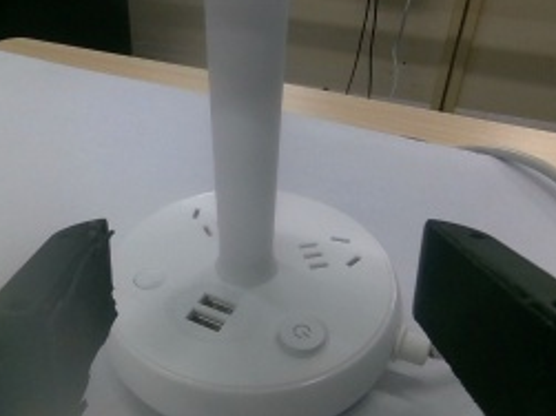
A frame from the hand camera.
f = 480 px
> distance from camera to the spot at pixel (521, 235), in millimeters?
about 258mm
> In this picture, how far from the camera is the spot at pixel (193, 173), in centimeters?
about 29.8cm
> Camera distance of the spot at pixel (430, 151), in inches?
about 12.9in
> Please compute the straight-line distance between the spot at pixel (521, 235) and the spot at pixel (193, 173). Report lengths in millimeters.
about 183mm
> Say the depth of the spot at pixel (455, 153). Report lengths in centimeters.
about 32.5cm
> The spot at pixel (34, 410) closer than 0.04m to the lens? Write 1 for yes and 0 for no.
0
